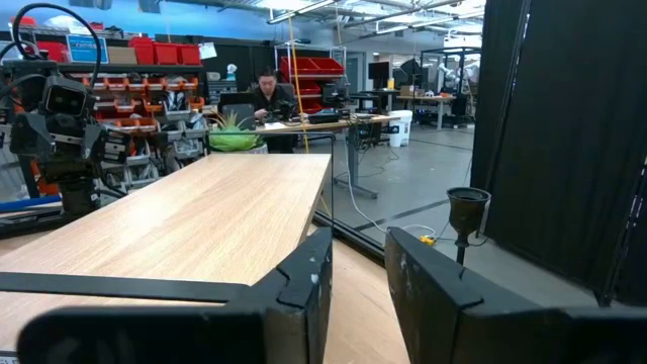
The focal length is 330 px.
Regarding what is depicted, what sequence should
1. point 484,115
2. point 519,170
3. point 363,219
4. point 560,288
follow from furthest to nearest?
point 363,219
point 484,115
point 519,170
point 560,288

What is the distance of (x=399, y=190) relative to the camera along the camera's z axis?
3.456m

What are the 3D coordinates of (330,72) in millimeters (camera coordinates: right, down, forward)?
(73, -1524, 4443)

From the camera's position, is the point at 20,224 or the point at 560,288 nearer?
the point at 20,224

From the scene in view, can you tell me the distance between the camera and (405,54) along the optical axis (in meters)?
5.202

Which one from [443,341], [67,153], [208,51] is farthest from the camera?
[208,51]

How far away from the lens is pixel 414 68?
5.089 metres

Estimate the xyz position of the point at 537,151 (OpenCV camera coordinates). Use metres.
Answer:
(1.276, -0.199, 1.944)

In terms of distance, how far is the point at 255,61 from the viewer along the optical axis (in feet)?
15.335

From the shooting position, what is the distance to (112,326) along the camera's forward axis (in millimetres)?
34

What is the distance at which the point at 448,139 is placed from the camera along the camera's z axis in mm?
5309

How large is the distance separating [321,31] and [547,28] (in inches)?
142.70

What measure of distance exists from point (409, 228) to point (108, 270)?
252.9 centimetres

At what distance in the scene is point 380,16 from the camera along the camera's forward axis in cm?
489.2

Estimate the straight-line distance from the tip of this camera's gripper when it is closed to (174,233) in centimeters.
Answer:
18.8

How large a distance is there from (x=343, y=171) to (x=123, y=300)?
3722 mm

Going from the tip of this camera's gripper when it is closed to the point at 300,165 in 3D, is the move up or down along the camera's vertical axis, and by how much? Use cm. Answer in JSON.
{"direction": "up", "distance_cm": 4.5}

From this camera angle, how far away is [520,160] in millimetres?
2057

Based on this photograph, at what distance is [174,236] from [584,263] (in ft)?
7.158

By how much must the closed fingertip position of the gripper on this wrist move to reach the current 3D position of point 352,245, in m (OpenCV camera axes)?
(0.034, 0.080, 0.418)

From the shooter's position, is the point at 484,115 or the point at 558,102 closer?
the point at 558,102

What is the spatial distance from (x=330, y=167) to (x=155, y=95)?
7.027 feet

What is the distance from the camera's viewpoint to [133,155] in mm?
2183

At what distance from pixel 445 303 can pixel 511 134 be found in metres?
2.389

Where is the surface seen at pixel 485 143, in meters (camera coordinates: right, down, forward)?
(1.160, -0.297, 2.342)

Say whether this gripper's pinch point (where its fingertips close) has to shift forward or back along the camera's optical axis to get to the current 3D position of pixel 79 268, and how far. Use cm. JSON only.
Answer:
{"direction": "forward", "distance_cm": 9.1}

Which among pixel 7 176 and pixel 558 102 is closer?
pixel 558 102
